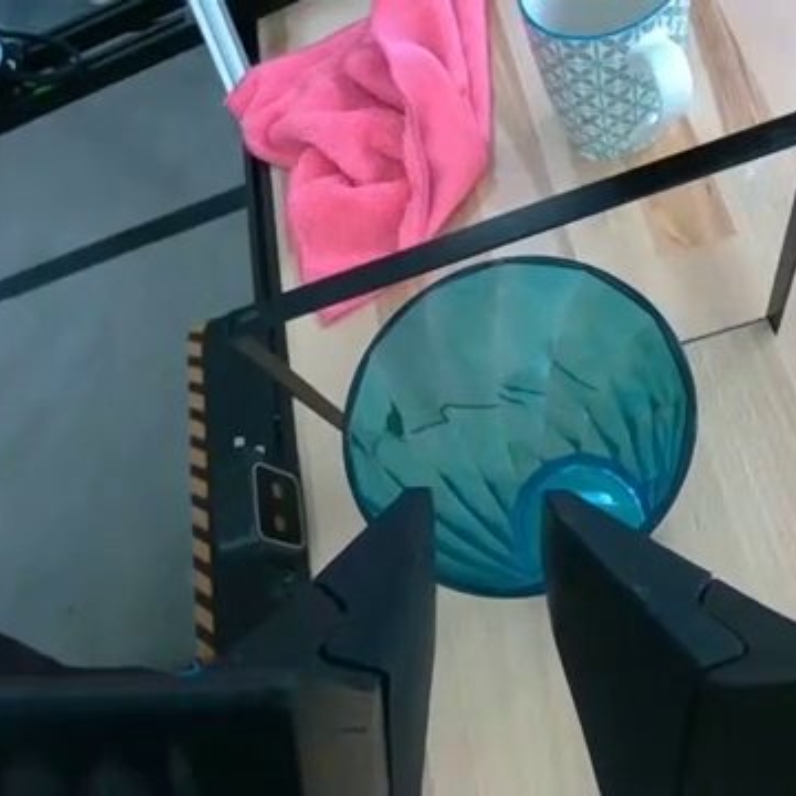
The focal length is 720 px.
Would pushing the mug at [613, 67] toward the gripper mean moving it leftward in the camera's view? Return JSON. -> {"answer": "yes"}
Say the mug at [613, 67] is blown rightward. Does it drift toward the middle or the edge of the image? Return JSON. -> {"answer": "the edge"}
